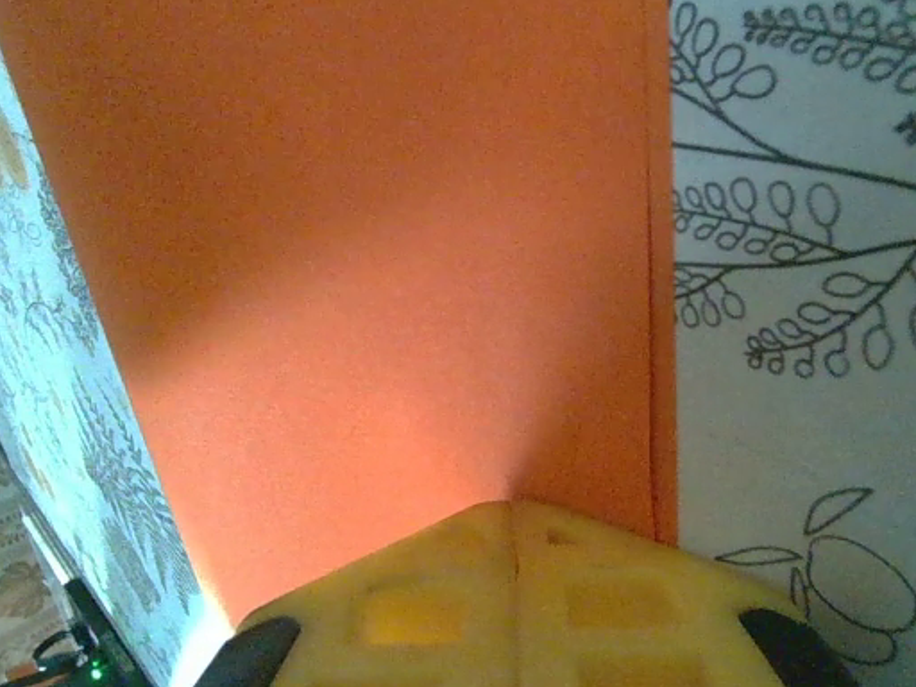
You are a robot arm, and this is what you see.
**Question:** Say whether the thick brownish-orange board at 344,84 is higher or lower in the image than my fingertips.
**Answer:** Higher.

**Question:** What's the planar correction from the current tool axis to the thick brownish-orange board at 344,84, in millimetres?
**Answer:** 22 millimetres left / 56 millimetres up.

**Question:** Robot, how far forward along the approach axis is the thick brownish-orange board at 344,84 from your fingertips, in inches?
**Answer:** 0.7 inches.

